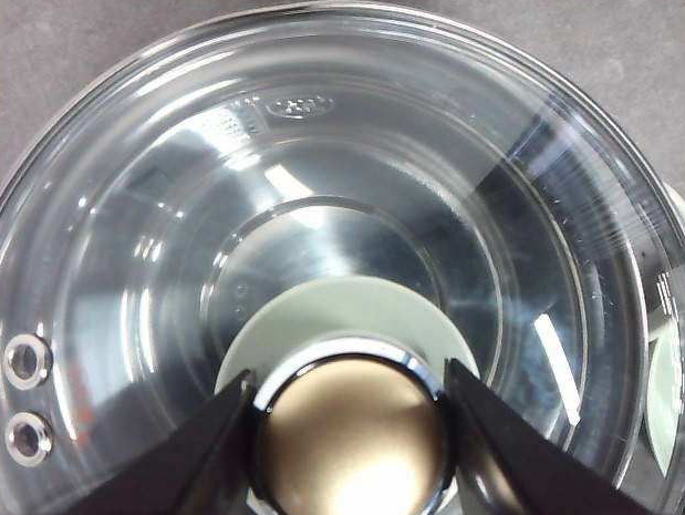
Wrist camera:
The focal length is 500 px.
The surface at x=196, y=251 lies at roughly 25.9 centimetres from the camera.
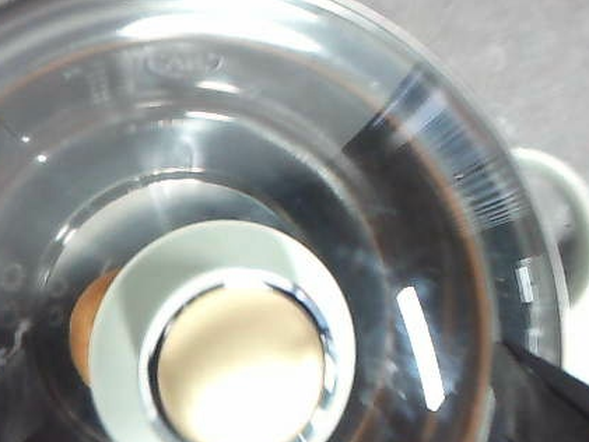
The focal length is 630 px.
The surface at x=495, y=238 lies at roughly 23.4 centimetres from the camera.
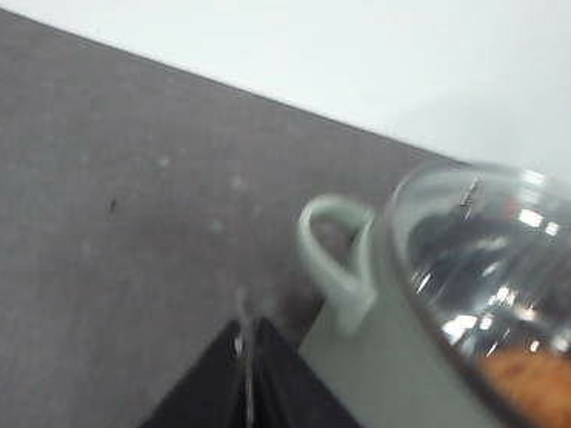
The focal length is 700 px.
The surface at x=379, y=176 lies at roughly 70.6 centimetres from the camera.
